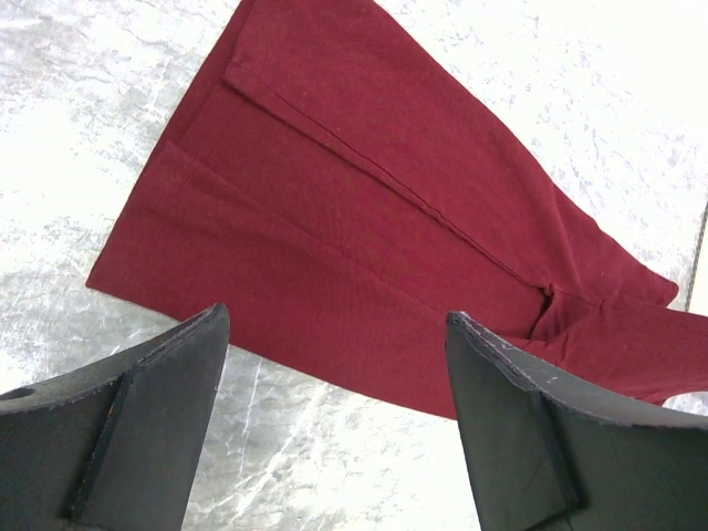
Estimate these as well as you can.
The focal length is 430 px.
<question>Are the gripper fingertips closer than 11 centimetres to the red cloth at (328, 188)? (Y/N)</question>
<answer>N</answer>
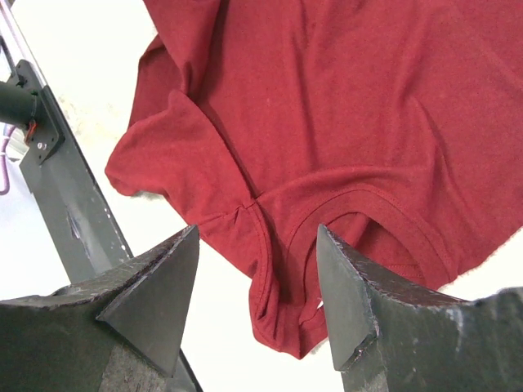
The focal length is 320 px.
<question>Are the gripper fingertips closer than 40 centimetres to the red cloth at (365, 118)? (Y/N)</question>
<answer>Y</answer>
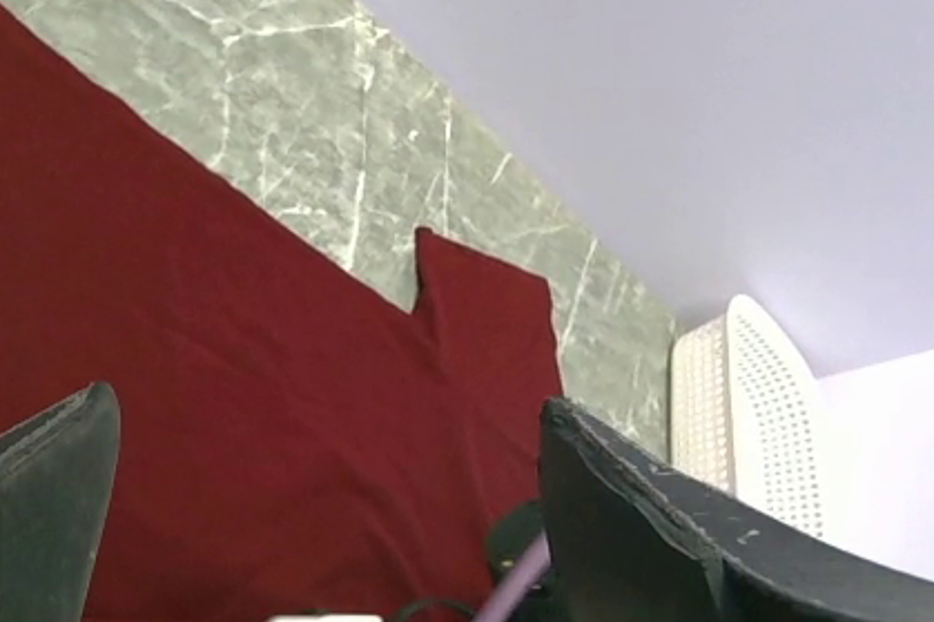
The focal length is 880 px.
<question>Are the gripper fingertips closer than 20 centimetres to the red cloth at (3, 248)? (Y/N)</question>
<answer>N</answer>
